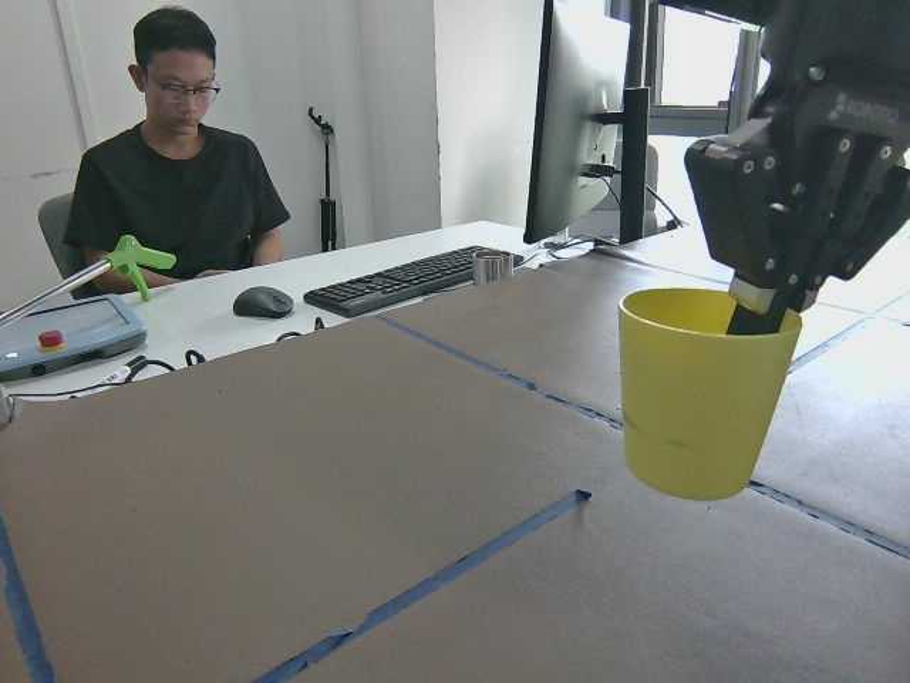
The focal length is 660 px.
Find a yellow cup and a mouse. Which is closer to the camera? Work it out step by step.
Yellow cup: pixel (703, 384), depth ≈ 30.1 cm
Mouse: pixel (258, 302), depth ≈ 109.4 cm
Comparison: 30.1 < 109.4
Closer: yellow cup
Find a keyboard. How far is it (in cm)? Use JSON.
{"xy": [418, 278], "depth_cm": 120.4}
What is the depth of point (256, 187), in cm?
176.6
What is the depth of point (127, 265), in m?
1.14
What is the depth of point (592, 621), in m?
0.34
